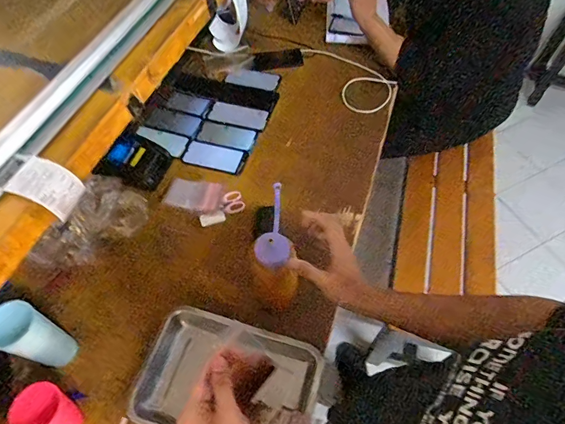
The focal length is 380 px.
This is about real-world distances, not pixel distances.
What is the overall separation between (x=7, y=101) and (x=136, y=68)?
7.40 inches

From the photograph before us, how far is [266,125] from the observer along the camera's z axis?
3.436 ft

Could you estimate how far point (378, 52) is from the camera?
115.6 cm

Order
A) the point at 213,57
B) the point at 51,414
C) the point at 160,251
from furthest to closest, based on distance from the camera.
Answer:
the point at 213,57 → the point at 160,251 → the point at 51,414

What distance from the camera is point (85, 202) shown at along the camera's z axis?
81.0cm

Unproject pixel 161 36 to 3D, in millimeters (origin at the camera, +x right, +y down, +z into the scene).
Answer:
(-201, -290, 634)

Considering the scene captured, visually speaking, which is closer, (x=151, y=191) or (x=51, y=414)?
(x=51, y=414)

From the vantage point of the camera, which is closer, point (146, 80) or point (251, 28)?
point (146, 80)

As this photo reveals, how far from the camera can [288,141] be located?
42.01 inches

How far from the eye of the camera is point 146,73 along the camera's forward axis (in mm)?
611

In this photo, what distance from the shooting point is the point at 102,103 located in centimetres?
55.0

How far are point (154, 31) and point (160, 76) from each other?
0.234 feet

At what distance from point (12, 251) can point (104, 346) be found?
0.407 m

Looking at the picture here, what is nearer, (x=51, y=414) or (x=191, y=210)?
(x=51, y=414)

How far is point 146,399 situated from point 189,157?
0.580m

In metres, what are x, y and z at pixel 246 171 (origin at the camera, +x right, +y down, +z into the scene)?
(-0.093, -0.105, 0.994)

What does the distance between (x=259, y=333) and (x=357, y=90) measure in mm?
739

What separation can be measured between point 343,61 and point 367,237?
0.597m

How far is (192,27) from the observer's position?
2.246 ft

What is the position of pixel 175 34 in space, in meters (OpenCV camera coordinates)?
(-0.184, -0.303, 0.654)

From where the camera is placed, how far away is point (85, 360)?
748mm

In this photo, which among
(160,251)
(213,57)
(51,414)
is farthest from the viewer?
(213,57)

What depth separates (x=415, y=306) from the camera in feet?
1.662
